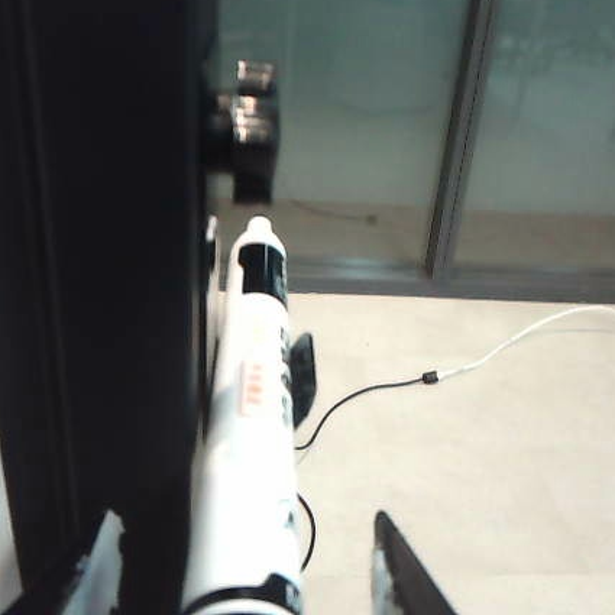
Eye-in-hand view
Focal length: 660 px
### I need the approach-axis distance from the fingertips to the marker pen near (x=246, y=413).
0.018 m

